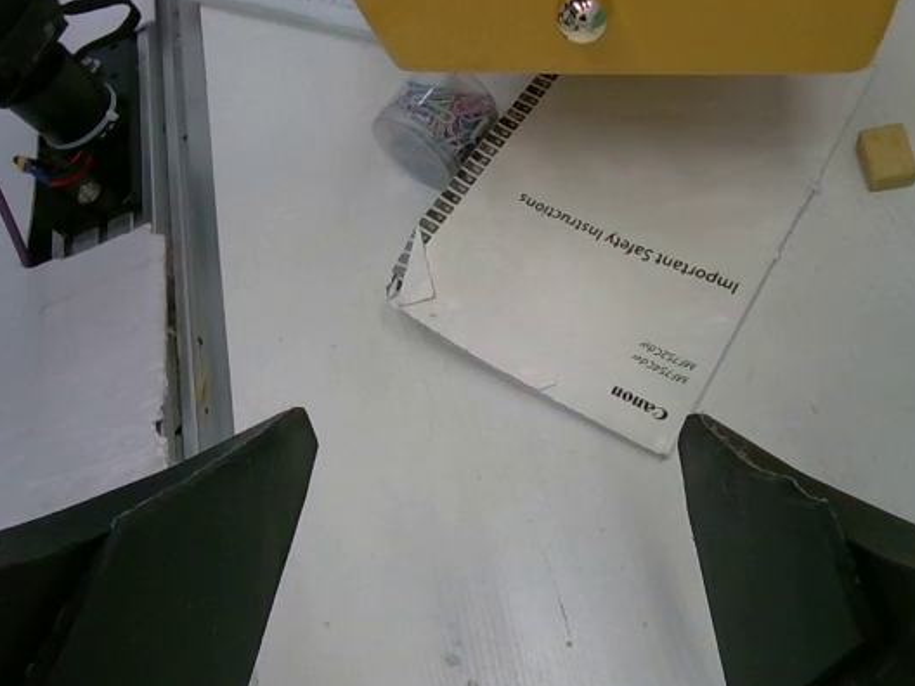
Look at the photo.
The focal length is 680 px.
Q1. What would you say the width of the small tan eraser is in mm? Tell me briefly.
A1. To grasp the small tan eraser, the gripper must open about 26mm.

